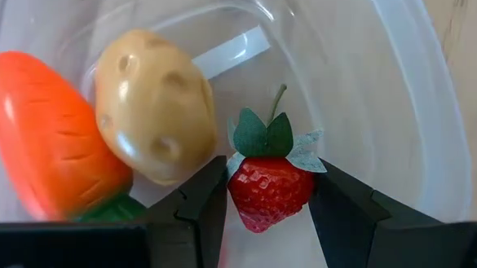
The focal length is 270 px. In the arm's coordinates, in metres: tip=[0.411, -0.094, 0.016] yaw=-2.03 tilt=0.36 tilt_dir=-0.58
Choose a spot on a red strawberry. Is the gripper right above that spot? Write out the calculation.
Red strawberry: pixel (271, 186)
Where the gripper would land: (272, 169)
Error right in the image ≈ -0.003 m
Error up in the image ≈ -0.001 m
Image right, in the arm's axes = (cos(yaw), sin(yaw)) = (cos(-2.03), sin(-2.03)) = (-0.443, -0.896)
Image up, in the arm's axes = (-sin(yaw), cos(yaw)) = (0.896, -0.443)
Move = error right · image right + error up · image up = -0.003 · (-0.443, -0.896) + (-0.001) · (0.896, -0.443) = (0.000, 0.003) m
New position = tip + move = (0.411, -0.094) + (0.000, 0.003) = (0.411, -0.091) m
Length of the move = √(0.000² + 0.003²) = 0.003 m
Lined up (within 0.02 m)? 0.003 < 0.02, so yes
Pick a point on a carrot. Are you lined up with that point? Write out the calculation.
Carrot: pixel (68, 175)
Where the gripper would land: (272, 169)
Error right in the image ≈ -0.072 m
Error up in the image ≈ 0.003 m
Image right, in the arm's axes = (cos(yaw), sin(yaw)) = (cos(-2.03), sin(-2.03)) = (-0.443, -0.896)
Image up, in the arm's axes = (-sin(yaw), cos(yaw)) = (0.896, -0.443)
Move = error right · image right + error up · image up = -0.072 · (-0.443, -0.896) + 0.003 · (0.896, -0.443) = (0.035, 0.063) m
New position = tip + move = (0.411, -0.094) + (0.035, 0.063) = (0.446, -0.031) m
Length of the move = √(0.035² + 0.063²) = 0.072 m
Lined up (within 0.02 m)? 0.072 ≥ 0.02, so no
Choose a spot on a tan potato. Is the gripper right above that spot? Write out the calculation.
Tan potato: pixel (156, 106)
Where the gripper would land: (272, 169)
Error right in the image ≈ -0.041 m
Error up in the image ≈ 0.026 m
Image right, in the arm's axes = (cos(yaw), sin(yaw)) = (cos(-2.03), sin(-2.03)) = (-0.443, -0.896)
Image up, in the arm's axes = (-sin(yaw), cos(yaw)) = (0.896, -0.443)
Move = error right · image right + error up · image up = -0.041 · (-0.443, -0.896) + 0.026 · (0.896, -0.443) = (0.041, 0.025) m
New position = tip + move = (0.411, -0.094) + (0.041, 0.025) = (0.452, -0.069) m
Length of the move = √(0.041² + 0.025²) = 0.048 m
Lined up (within 0.02 m)? 0.048 ≥ 0.02, so no
